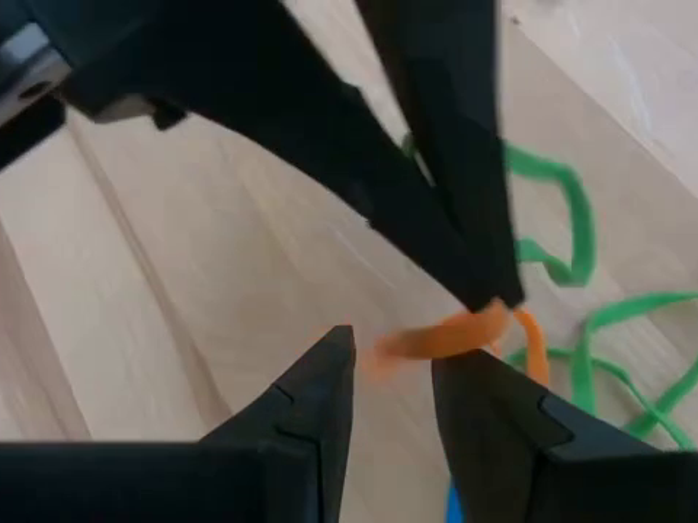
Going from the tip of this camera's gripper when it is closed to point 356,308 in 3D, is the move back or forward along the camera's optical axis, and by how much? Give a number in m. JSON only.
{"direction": "forward", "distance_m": 0.065}

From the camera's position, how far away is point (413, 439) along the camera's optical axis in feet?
0.515

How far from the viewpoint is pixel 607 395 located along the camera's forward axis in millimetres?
155

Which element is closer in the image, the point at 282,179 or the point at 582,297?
the point at 582,297

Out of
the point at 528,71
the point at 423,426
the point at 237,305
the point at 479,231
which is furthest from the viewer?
the point at 528,71

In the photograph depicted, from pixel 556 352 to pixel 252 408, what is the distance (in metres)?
0.127

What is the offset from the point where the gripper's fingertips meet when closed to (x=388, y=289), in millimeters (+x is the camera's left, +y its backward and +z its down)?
(-4, -66, -8)

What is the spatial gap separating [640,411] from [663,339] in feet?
0.088

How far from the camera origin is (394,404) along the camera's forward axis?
0.161 meters

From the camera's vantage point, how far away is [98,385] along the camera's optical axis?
174mm

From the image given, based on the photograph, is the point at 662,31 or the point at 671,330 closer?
the point at 671,330

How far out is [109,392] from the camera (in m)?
0.173

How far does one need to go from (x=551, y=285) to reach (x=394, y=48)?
0.130 m

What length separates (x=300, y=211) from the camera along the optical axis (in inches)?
7.45

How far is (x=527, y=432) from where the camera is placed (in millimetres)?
63

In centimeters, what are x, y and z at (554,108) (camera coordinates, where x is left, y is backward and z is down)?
(-8.5, -19.3, -6.3)

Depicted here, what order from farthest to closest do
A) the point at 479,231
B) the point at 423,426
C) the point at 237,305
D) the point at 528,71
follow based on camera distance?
1. the point at 528,71
2. the point at 237,305
3. the point at 423,426
4. the point at 479,231

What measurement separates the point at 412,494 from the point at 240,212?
0.400 ft

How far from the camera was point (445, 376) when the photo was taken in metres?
0.094

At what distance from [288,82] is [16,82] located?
4.0cm

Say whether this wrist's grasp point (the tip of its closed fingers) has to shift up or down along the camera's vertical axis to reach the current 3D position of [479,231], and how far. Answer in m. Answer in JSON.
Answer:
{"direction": "up", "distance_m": 0.024}

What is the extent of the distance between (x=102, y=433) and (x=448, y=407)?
136mm

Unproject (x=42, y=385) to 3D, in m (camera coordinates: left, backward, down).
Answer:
(0.115, -0.176, 0.047)

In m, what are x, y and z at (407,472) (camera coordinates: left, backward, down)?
(-0.019, -0.154, 0.069)

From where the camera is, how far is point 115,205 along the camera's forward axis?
0.199 meters

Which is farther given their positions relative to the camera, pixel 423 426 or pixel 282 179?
pixel 282 179

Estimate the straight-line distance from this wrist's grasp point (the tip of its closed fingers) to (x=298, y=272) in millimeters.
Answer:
79
